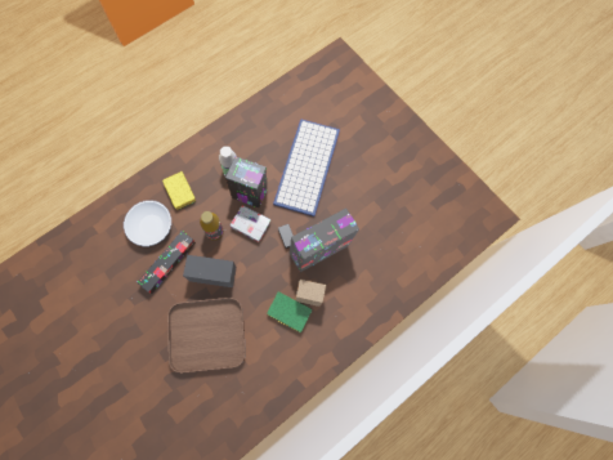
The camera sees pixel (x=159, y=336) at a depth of 1195 mm.
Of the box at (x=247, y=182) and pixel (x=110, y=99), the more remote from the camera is pixel (x=110, y=99).
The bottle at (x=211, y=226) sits 1163 mm from the camera.
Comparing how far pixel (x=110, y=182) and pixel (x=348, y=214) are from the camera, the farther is pixel (x=110, y=182).
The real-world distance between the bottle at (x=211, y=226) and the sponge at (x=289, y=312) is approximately 318 mm.
